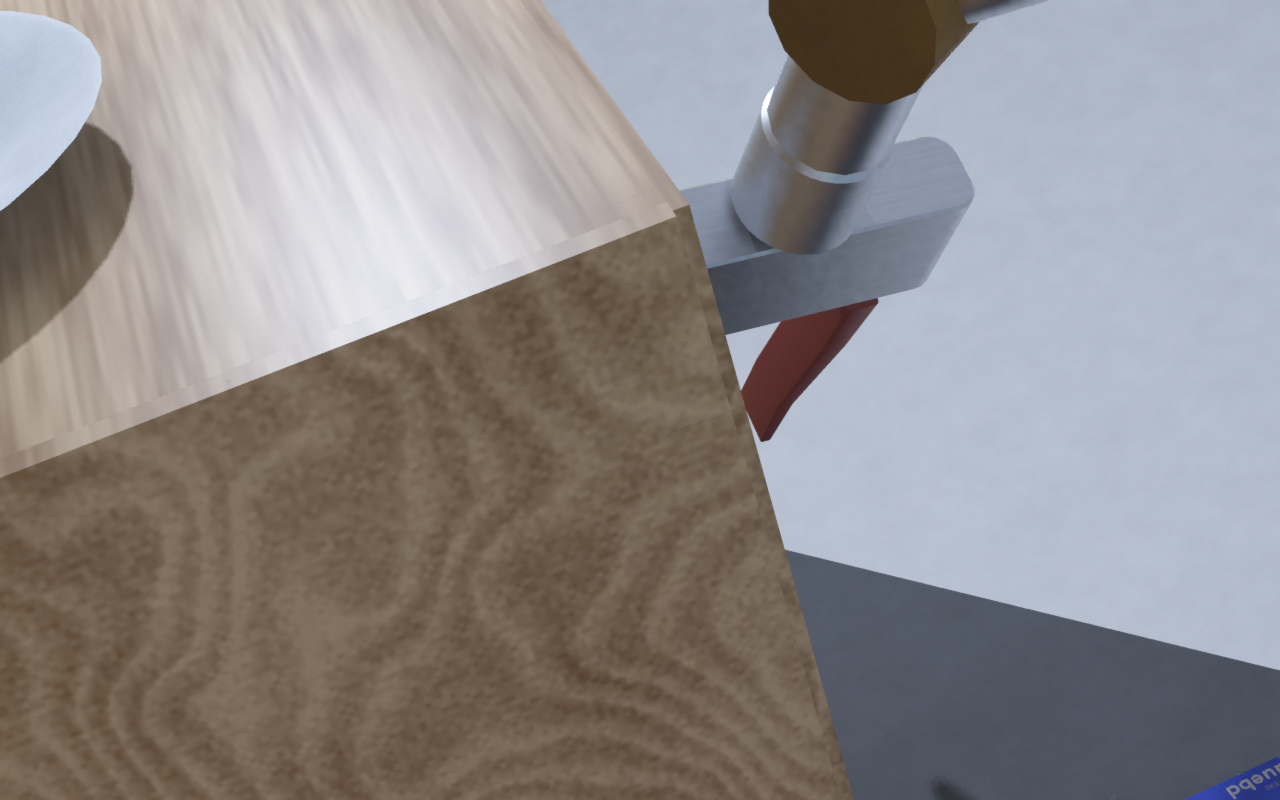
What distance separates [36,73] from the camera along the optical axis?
19.76 inches

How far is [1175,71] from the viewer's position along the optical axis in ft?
8.816

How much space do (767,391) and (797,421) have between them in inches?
58.48

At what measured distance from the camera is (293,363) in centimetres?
39.9

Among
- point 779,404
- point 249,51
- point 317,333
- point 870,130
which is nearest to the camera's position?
point 317,333

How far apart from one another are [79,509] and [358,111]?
0.117 metres

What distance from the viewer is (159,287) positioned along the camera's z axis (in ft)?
1.427

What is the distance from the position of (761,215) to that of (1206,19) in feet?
7.272

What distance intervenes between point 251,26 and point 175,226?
0.089m

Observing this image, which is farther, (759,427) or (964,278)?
(964,278)

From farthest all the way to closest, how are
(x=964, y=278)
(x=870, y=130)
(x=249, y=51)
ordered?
(x=964, y=278), (x=870, y=130), (x=249, y=51)

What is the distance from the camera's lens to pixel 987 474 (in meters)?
2.172

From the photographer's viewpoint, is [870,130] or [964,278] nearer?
[870,130]

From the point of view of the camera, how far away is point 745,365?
242.0 cm

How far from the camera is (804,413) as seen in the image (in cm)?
232.4

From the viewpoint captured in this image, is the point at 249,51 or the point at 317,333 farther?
the point at 249,51

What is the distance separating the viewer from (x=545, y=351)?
1.356 ft

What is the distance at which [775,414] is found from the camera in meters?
0.835

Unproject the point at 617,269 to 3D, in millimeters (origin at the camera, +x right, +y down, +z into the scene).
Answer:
(-4, -24, 409)

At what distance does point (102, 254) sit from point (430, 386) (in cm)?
8.7

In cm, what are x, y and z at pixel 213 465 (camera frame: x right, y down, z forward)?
(-7.8, 1.2, 40.5)

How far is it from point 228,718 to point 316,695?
0.69 inches

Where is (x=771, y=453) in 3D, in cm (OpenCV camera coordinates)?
(13.5, 5.5, 228.4)
